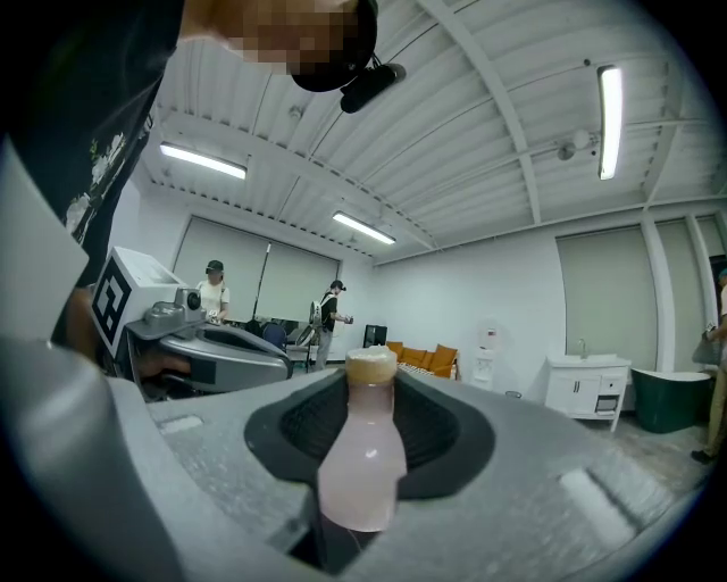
Seen from the camera, which is farther off, the surface at (476, 306) or the surface at (258, 225)?

surface at (258, 225)

Find the distance between the surface at (301, 266) and the camera. [m]

4.25

What distance separates the surface at (395, 221) from the camera? [m]

2.89

